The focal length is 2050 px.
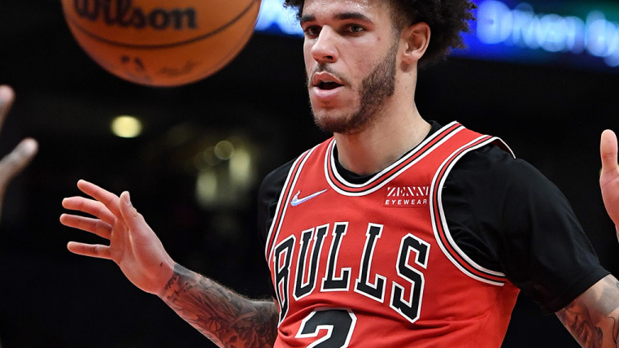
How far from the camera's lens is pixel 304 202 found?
6.63m

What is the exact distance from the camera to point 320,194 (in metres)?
6.55

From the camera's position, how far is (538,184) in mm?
5878

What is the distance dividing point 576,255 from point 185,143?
27037mm

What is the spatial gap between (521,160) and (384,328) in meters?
0.73

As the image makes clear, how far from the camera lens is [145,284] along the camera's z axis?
7.10 metres

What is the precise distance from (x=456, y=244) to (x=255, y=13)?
1.62 metres

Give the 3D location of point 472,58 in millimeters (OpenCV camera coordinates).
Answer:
(2055, -1464, 25927)

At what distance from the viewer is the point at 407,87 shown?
6.62 meters

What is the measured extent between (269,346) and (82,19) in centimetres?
132

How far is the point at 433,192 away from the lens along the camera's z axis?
6041mm

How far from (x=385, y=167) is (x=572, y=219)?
77cm

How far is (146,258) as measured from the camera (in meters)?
6.96

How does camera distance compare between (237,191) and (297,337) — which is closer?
(297,337)

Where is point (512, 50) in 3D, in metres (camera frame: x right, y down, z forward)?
(2.55, -1.55, 25.88)

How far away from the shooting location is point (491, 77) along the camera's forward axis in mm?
28243

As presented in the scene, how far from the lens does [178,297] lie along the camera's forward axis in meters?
7.16

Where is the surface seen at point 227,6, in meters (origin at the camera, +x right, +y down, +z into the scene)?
(-0.28, -0.56, 6.90)

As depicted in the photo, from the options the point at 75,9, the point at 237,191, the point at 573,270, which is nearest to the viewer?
the point at 573,270

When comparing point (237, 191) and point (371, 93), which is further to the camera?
point (237, 191)

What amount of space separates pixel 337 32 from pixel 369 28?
103 millimetres

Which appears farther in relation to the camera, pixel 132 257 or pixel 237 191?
pixel 237 191

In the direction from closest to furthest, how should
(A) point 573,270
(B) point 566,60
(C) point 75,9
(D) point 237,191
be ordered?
(A) point 573,270 → (C) point 75,9 → (B) point 566,60 → (D) point 237,191
